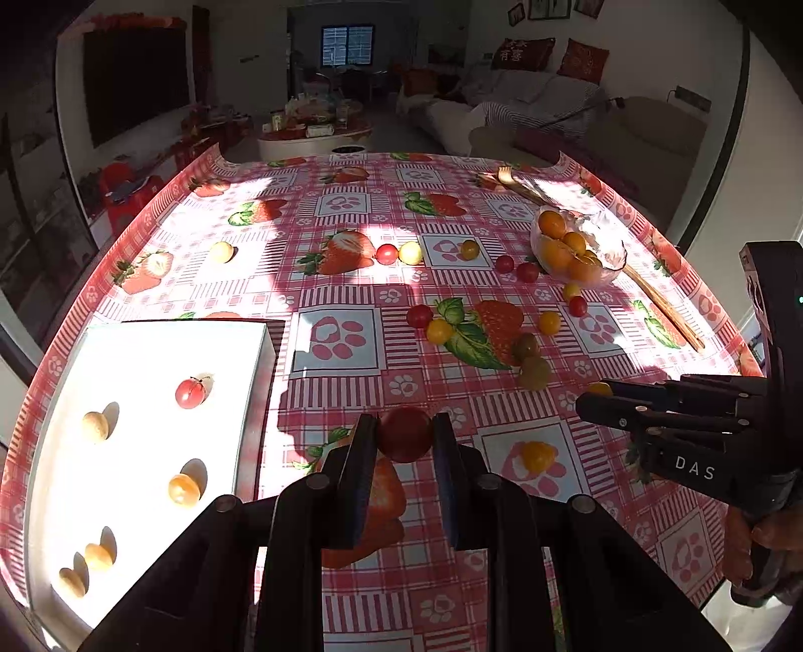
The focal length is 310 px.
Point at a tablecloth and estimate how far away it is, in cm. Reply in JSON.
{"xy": [352, 211], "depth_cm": 37.0}
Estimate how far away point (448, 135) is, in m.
1.69
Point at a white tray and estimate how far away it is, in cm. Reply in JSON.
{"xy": [151, 351], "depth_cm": 19.8}
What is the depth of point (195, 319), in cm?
24.0
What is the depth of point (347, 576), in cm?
13.1
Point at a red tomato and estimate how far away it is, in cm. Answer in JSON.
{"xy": [405, 434], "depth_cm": 11.0}
